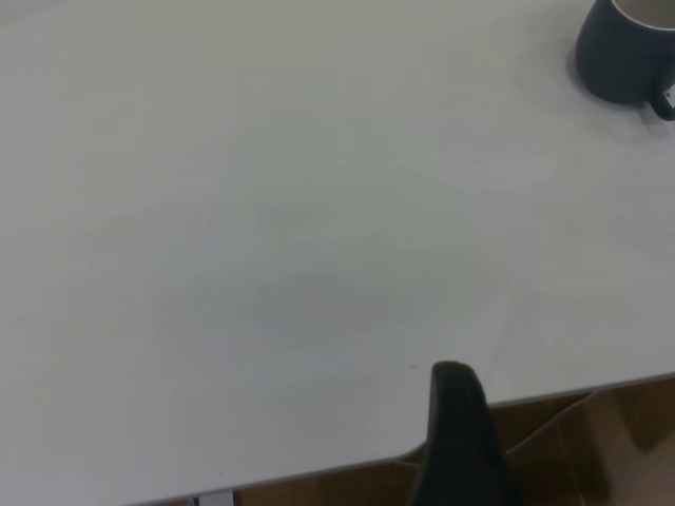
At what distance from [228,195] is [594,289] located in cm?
29.9

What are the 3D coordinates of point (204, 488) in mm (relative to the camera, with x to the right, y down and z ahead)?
(-94, 152, 434)

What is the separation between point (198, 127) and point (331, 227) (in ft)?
0.508

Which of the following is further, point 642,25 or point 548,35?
point 548,35

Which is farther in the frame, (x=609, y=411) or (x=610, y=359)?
(x=609, y=411)

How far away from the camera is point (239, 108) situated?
0.577 m

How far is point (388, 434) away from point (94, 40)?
618 millimetres

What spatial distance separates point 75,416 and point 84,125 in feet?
0.844

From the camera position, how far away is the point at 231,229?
1.711ft

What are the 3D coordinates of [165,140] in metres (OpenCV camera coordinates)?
(-0.155, -0.104, 0.562)

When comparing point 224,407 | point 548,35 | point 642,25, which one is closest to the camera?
point 224,407

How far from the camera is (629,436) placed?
124.2cm

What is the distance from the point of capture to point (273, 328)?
483 mm

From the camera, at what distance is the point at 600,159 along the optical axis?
1.793ft

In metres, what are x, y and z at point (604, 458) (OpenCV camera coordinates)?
(0.489, 0.372, 1.227)

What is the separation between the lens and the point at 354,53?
0.604 metres

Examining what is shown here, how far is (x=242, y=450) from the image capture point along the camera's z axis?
444 millimetres

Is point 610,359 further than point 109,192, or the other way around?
point 109,192

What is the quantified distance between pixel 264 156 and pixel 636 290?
31.6 cm

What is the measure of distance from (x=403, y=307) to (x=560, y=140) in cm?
20.8

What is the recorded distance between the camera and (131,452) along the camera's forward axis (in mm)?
445

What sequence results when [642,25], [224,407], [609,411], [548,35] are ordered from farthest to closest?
[609,411] → [548,35] → [642,25] → [224,407]

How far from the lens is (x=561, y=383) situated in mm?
462
